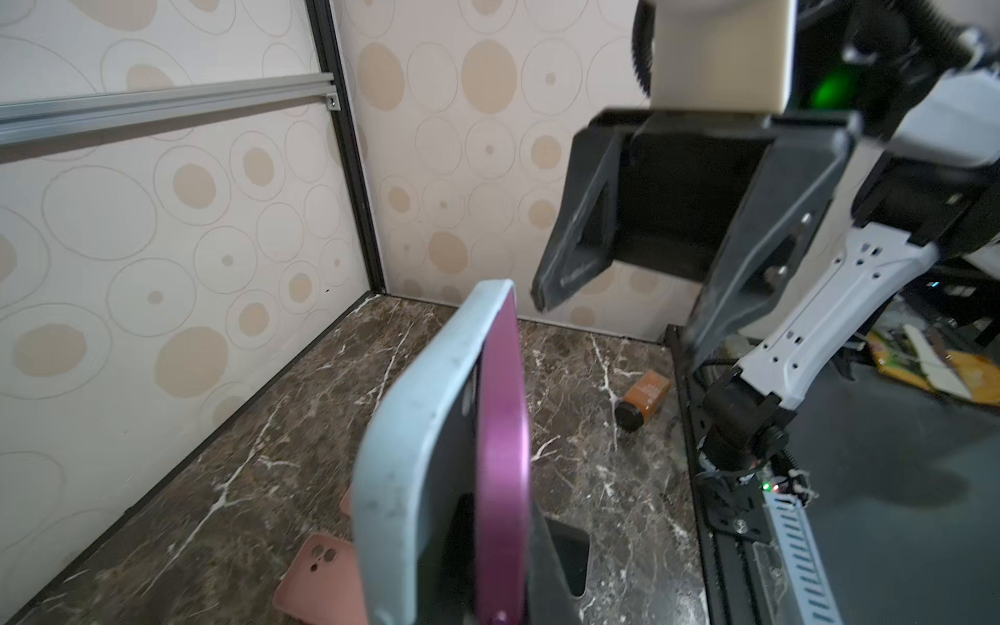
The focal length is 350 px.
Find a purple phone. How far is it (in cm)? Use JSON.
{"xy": [515, 519], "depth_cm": 4.8}
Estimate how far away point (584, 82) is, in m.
0.588
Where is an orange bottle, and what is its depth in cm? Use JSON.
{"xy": [640, 402], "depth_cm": 54.2}
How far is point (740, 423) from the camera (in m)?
0.414
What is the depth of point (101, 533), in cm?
46.2
